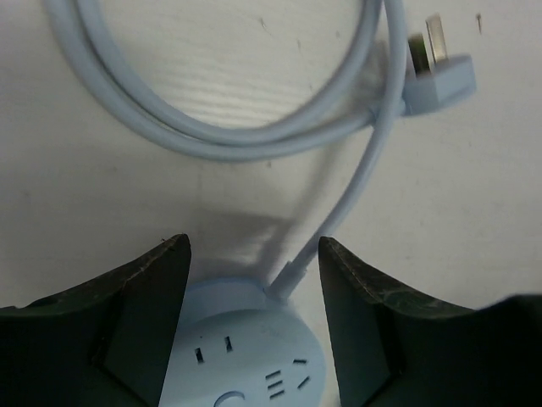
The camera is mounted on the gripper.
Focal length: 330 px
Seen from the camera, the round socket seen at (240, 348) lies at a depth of 14cm.
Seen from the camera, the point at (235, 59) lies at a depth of 14cm.
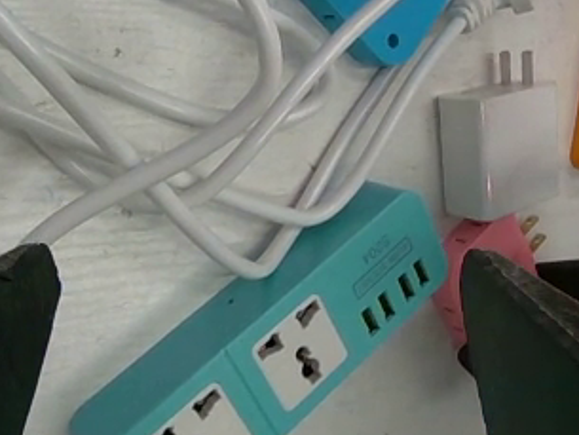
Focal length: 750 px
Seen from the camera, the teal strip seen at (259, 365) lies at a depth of 27cm.
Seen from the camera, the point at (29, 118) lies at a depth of 22cm.
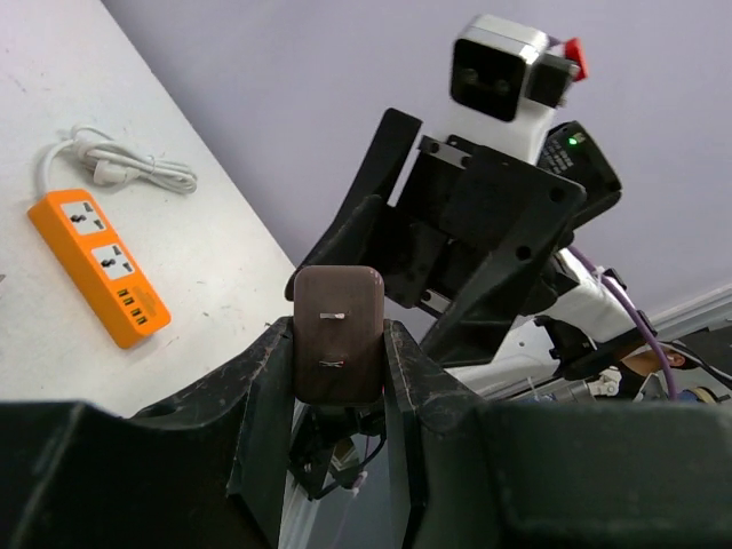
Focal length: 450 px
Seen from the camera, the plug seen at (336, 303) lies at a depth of 13cm.
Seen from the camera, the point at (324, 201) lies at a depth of 81cm.
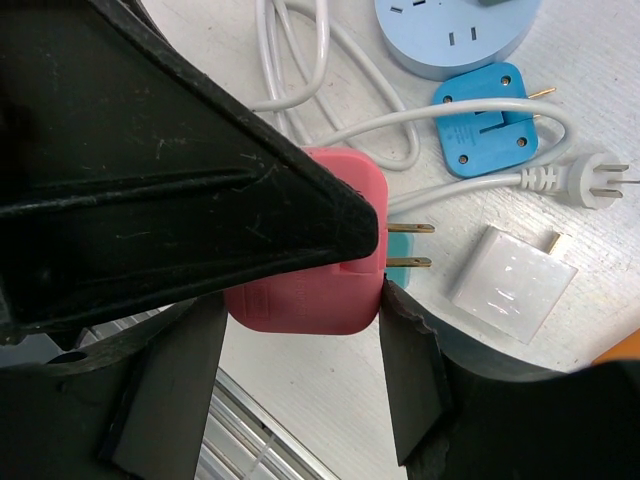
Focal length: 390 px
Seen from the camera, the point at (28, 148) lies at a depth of 7cm.
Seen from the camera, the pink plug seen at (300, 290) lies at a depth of 14cm.
